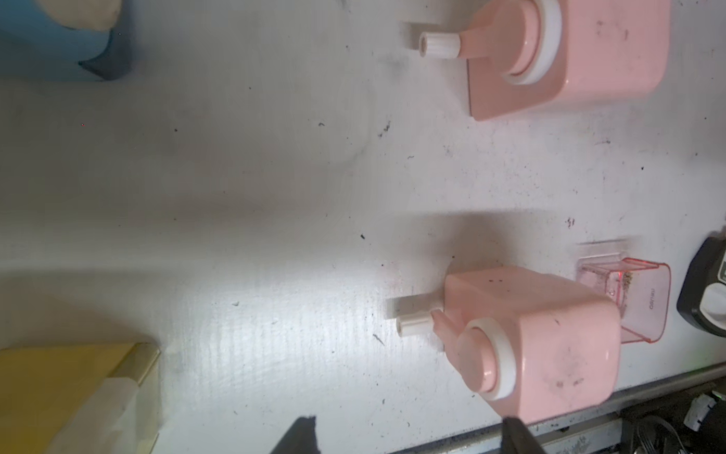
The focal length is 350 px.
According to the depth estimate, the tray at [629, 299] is 23.8 cm from the camera.
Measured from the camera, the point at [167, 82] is 16.9 cm away.
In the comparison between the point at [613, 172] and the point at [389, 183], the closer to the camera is the point at [389, 183].
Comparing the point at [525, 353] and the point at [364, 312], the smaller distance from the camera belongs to the point at [525, 353].
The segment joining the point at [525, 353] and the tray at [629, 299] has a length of 16.7 cm.
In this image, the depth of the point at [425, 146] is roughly 20.0 cm.
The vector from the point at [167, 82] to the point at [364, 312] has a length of 14.1 cm.
